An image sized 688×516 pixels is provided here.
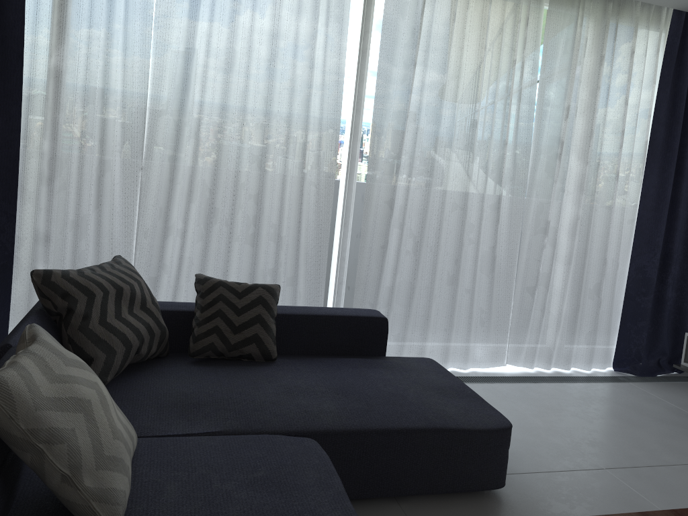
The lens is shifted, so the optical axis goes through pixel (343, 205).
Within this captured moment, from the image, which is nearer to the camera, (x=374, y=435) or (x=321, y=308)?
(x=374, y=435)

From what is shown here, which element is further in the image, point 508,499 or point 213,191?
point 213,191

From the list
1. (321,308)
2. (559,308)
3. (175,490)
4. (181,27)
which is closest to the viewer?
(175,490)

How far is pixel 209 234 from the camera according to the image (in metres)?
3.38

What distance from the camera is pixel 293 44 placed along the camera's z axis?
345 cm

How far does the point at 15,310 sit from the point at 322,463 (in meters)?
2.15

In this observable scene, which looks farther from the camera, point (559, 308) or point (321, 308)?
point (559, 308)

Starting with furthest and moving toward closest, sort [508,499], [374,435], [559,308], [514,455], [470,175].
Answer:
[559,308], [470,175], [514,455], [508,499], [374,435]

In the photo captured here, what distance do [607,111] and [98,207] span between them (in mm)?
3332

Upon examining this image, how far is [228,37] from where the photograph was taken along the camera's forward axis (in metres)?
3.32

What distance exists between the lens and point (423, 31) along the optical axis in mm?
3642

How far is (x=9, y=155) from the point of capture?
3.04 m

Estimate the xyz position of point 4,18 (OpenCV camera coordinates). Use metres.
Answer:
(-1.71, -0.94, 2.98)

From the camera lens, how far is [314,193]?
357cm

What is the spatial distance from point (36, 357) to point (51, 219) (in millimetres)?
1844

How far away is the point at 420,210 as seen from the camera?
12.1 feet

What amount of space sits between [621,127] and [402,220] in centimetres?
168

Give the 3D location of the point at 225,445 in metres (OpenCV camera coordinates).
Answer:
(-0.38, 0.77, 1.91)

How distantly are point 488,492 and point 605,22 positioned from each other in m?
3.05

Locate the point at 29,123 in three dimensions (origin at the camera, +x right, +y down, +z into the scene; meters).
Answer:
(-1.64, -0.42, 3.10)

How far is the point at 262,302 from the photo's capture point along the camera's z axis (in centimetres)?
278

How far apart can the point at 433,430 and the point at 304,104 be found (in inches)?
78.3

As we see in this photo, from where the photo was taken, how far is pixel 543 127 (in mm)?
3896
